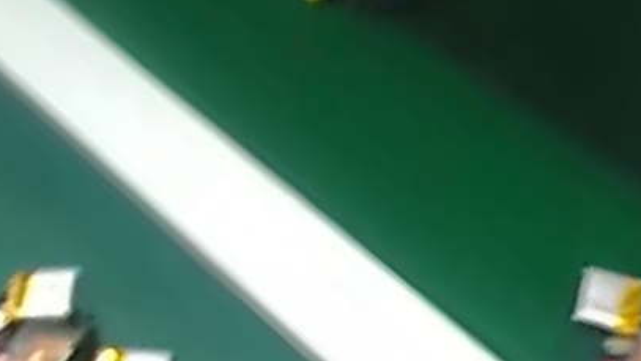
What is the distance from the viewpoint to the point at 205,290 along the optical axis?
2.173ft

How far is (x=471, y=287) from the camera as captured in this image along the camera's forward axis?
2.785 feet

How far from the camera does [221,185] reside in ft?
1.977

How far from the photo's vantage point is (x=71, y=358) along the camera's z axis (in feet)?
1.205

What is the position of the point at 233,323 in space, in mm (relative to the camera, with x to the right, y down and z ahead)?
(-52, 86, 684)

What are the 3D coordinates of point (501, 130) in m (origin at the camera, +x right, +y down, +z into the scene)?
(0.131, -0.036, 0.795)

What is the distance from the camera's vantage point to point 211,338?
66.9 cm

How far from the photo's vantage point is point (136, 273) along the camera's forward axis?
0.606 metres

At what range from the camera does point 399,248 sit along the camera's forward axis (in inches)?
31.08

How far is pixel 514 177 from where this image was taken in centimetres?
79.6

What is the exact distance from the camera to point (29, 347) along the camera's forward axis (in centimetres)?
37.5

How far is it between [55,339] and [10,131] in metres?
0.119

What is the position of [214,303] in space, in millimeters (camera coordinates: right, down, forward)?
(-62, 72, 670)

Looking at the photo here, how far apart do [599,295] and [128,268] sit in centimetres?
29.5
